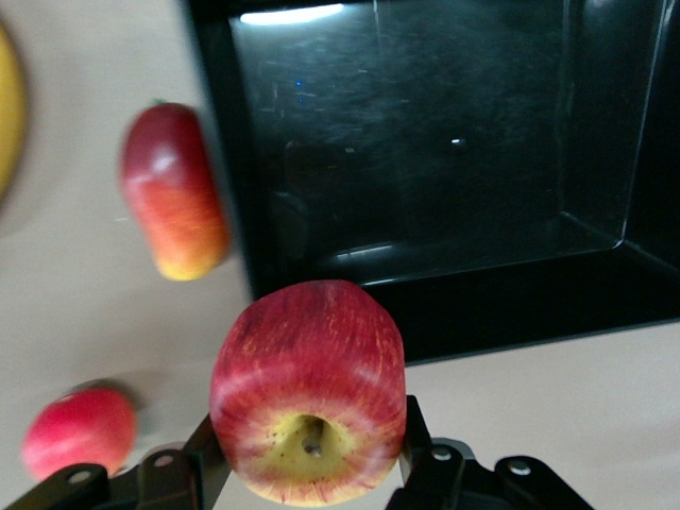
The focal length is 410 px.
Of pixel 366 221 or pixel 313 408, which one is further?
pixel 366 221

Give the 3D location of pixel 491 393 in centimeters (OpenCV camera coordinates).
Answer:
(15.0, 13.6, 41.6)

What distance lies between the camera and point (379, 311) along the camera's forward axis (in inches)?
5.65

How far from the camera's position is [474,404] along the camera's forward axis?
16.51 inches

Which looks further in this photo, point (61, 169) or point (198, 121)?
point (61, 169)

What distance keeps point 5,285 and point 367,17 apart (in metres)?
0.34

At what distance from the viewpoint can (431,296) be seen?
32.8 centimetres

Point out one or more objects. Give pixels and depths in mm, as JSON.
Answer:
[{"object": "empty box", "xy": [446, 159], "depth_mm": 315}, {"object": "red-and-yellow apple", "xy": [309, 394], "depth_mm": 116}, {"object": "plain red round fruit", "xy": [80, 430], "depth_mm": 321}]

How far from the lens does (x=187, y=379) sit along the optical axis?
0.38 m

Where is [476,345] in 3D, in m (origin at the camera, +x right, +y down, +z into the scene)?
(0.088, 0.057, 0.272)

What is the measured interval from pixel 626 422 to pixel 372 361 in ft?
1.55

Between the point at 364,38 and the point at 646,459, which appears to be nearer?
the point at 364,38

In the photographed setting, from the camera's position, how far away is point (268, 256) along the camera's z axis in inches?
11.72

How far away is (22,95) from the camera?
0.27 m

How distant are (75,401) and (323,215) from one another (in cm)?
25.5

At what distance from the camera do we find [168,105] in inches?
9.98

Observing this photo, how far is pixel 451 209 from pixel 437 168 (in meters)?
0.04

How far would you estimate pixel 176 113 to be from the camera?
250mm
